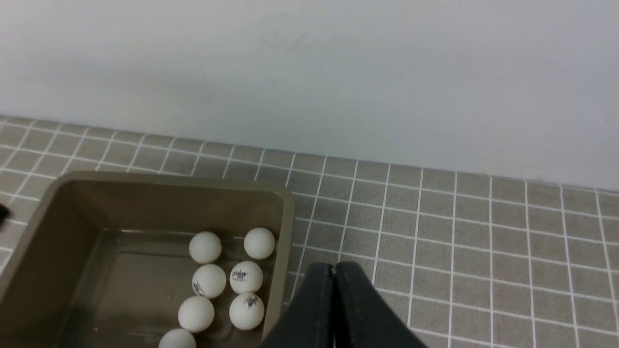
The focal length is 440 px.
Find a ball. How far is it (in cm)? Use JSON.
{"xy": [245, 312], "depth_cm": 49.9}
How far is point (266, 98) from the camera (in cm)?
56.4
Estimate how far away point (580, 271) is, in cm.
55.6
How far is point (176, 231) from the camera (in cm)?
59.8
